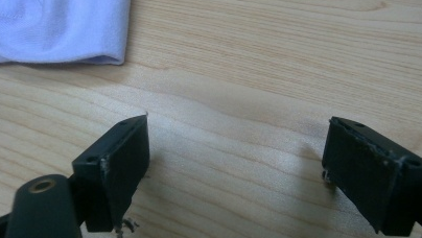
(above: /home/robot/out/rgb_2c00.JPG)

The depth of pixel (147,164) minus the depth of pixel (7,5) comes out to -3.3 centimetres.
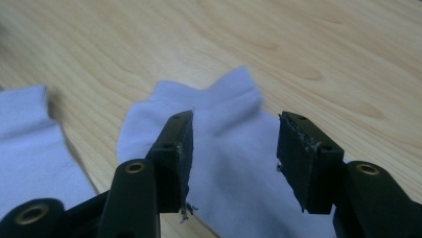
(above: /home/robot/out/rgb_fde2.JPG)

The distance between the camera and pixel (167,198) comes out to 7.4 centimetres.
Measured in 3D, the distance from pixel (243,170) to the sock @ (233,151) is 1.4 centimetres.
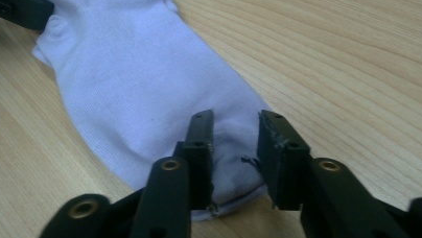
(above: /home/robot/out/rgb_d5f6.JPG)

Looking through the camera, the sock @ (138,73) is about 11.6 centimetres away.
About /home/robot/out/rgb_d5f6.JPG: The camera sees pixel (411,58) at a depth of 13.1 centimetres.
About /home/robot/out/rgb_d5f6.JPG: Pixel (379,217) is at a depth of 4.8 centimetres.
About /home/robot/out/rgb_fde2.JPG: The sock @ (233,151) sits 14.8 centimetres from the camera.
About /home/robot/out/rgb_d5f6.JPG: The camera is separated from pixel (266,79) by 13.4 centimetres.
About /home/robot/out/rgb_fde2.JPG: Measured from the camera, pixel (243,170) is 14.3 centimetres away.
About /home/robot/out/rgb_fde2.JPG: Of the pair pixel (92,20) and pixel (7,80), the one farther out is pixel (92,20).
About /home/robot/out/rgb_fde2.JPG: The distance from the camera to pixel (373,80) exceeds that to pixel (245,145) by 2.4 centimetres.
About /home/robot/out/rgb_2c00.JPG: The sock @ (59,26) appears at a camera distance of 12.7 centimetres.
